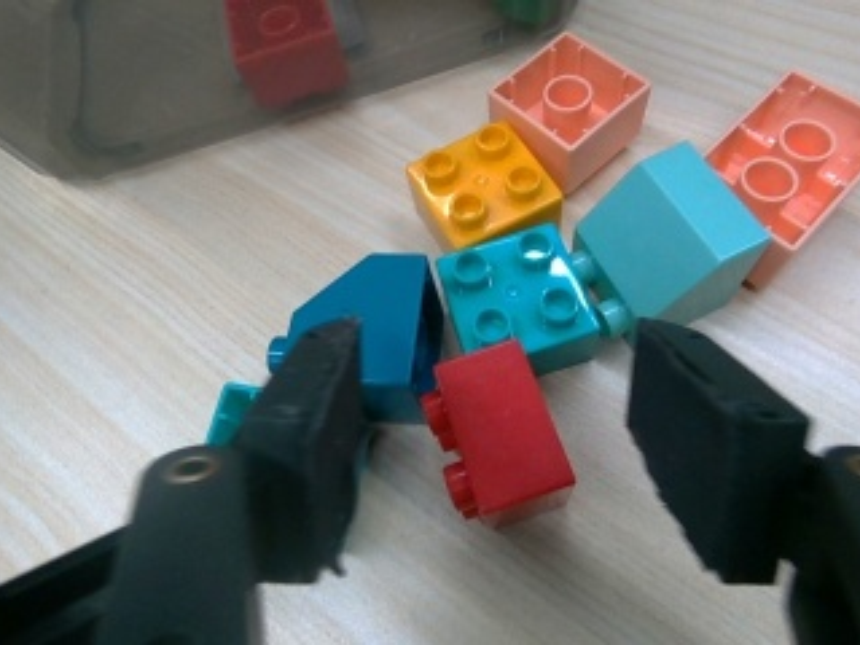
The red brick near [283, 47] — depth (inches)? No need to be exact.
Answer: About 7 inches
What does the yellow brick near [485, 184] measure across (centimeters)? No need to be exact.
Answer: About 3 centimeters
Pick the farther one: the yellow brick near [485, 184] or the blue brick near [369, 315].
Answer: The yellow brick
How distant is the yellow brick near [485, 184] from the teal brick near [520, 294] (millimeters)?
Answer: About 35 millimeters
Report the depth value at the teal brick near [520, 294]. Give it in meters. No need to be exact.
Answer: About 0.14 meters
